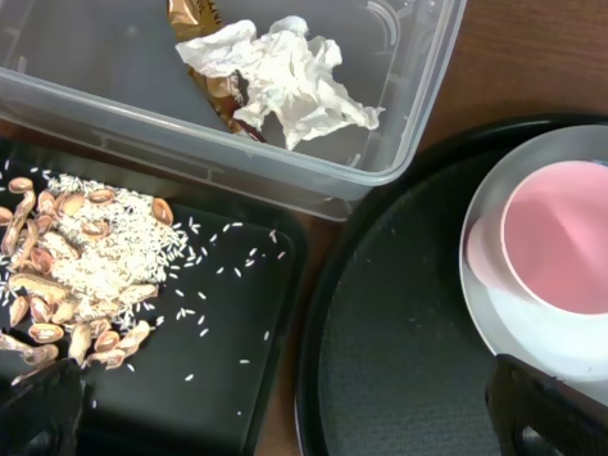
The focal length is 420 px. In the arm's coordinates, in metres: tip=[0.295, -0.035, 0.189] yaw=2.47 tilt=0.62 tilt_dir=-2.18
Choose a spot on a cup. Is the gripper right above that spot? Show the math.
Cup: at (566, 248)
Where the gripper would land: (299, 329)
Gap right in the image ~ 0.157 m
Gap up in the image ~ 0.051 m
Image right, in the arm's axes = (cos(yaw), sin(yaw)) = (cos(2.47), sin(2.47)) = (-0.783, 0.622)
Image up, in the arm's axes = (-sin(yaw), cos(yaw)) = (-0.622, -0.783)
Move = gap right * image right + gap up * image up = 0.157 * (-0.783, 0.622) + 0.051 * (-0.622, -0.783) = (-0.155, 0.058) m
Goal = tip + move = (0.295, -0.035) + (-0.155, 0.058) = (0.140, 0.023) m
Distance to move = sqrt((-0.155)**2 + 0.058**2) = 0.165 m
Lined up (within 0.02 m)? 0.165 >= 0.02, so no
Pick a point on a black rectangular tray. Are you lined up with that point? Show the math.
Black rectangular tray: at (164, 418)
Where the gripper would land: (299, 329)
Gap right in the image ~ -0.091 m
Gap up in the image ~ -0.061 m
Image right, in the arm's axes = (cos(yaw), sin(yaw)) = (cos(2.47), sin(2.47)) = (-0.783, 0.622)
Image up, in the arm's axes = (-sin(yaw), cos(yaw)) = (-0.622, -0.783)
Move = gap right * image right + gap up * image up = -0.091 * (-0.783, 0.622) + (-0.061) * (-0.622, -0.783) = (0.109, -0.009) m
Goal = tip + move = (0.295, -0.035) + (0.109, -0.009) = (0.404, -0.044) m
Distance to move = sqrt(0.109**2 + (-0.009)**2) = 0.109 m
Lined up (within 0.02 m)? 0.109 >= 0.02, so no
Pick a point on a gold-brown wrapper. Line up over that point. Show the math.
Gold-brown wrapper: at (218, 91)
Where the gripper would land: (299, 329)
Gap right in the image ~ -0.057 m
Gap up in the image ~ 0.158 m
Image right, in the arm's axes = (cos(yaw), sin(yaw)) = (cos(2.47), sin(2.47)) = (-0.783, 0.622)
Image up, in the arm's axes = (-sin(yaw), cos(yaw)) = (-0.622, -0.783)
Move = gap right * image right + gap up * image up = -0.057 * (-0.783, 0.622) + 0.158 * (-0.622, -0.783) = (-0.054, -0.159) m
Goal = tip + move = (0.295, -0.035) + (-0.054, -0.159) = (0.241, -0.194) m
Distance to move = sqrt((-0.054)**2 + (-0.159)**2) = 0.168 m
Lined up before the move (within 0.02 m)? 0.168 >= 0.02, so no
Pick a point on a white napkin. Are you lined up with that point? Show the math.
White napkin: at (284, 63)
Where the gripper would land: (299, 329)
Gap right in the image ~ -0.011 m
Gap up in the image ~ 0.170 m
Image right, in the arm's axes = (cos(yaw), sin(yaw)) = (cos(2.47), sin(2.47)) = (-0.783, 0.622)
Image up, in the arm's axes = (-sin(yaw), cos(yaw)) = (-0.622, -0.783)
Move = gap right * image right + gap up * image up = -0.011 * (-0.783, 0.622) + 0.170 * (-0.622, -0.783) = (-0.097, -0.140) m
Goal = tip + move = (0.295, -0.035) + (-0.097, -0.140) = (0.198, -0.175) m
Distance to move = sqrt((-0.097)**2 + (-0.140)**2) = 0.170 m
Lined up (within 0.02 m)? 0.170 >= 0.02, so no
